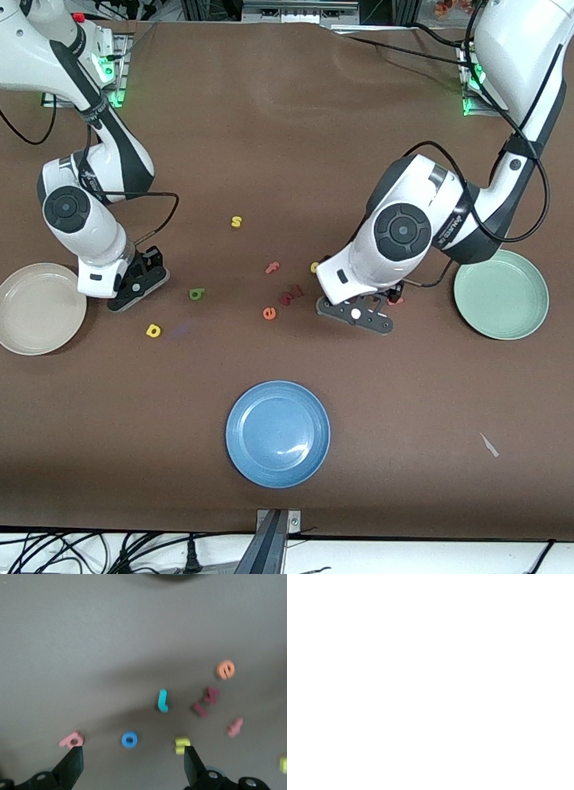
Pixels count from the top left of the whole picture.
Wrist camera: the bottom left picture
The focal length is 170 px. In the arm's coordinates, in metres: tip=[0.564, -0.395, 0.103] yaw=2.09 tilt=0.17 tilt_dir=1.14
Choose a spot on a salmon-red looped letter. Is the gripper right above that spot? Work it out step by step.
Salmon-red looped letter: pixel (72, 741)
Where the gripper would land: (131, 708)
Offset right in the image ≈ -0.093 m
Offset up in the image ≈ -0.048 m
Image right, in the arm's axes = (cos(yaw), sin(yaw)) = (cos(2.09), sin(2.09)) = (-0.496, 0.868)
Image up, in the arm's axes = (-sin(yaw), cos(yaw)) = (-0.868, -0.496)
Move = offset right · image right + offset up · image up = -0.093 · (-0.496, 0.868) + (-0.048) · (-0.868, -0.496) = (0.088, -0.057) m
Goal = tip + move = (0.564, -0.395) + (0.088, -0.057) = (0.652, -0.452) m
Length of the move = √(0.088² + (-0.057)²) = 0.105 m
Lined up (within 0.02 m)? 0.105 ≥ 0.02, so no
